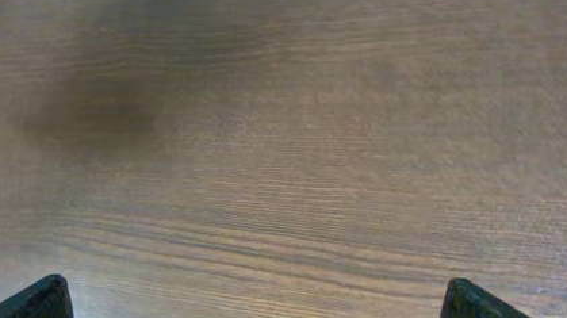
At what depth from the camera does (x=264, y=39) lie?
367 millimetres

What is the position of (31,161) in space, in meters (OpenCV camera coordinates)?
(-0.251, 0.003, 0.421)

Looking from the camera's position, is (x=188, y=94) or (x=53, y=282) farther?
(x=188, y=94)

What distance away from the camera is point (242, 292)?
33.6cm

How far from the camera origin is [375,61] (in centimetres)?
33.6

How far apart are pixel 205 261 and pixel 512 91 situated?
25.6 cm

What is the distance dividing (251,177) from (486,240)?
171mm

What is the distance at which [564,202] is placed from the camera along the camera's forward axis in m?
0.286

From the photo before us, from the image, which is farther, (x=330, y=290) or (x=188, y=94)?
(x=188, y=94)

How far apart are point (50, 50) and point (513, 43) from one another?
1.392 feet

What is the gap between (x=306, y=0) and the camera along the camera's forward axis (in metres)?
0.361

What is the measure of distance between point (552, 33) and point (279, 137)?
0.664 feet

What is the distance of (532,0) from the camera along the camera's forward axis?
311 mm

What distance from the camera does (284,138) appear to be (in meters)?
0.347

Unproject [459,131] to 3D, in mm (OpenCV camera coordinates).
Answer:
(121, -19, 311)

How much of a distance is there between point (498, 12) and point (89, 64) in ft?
1.179

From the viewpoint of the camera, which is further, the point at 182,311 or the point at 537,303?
the point at 182,311

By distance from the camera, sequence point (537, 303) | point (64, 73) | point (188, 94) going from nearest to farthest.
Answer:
point (537, 303), point (188, 94), point (64, 73)

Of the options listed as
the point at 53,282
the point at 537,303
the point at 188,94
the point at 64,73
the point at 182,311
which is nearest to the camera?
the point at 53,282

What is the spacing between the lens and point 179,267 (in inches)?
13.97

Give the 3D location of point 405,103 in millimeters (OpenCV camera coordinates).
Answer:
(88, -41, 324)

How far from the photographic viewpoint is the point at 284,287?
32.8cm

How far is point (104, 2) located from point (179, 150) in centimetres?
18.6
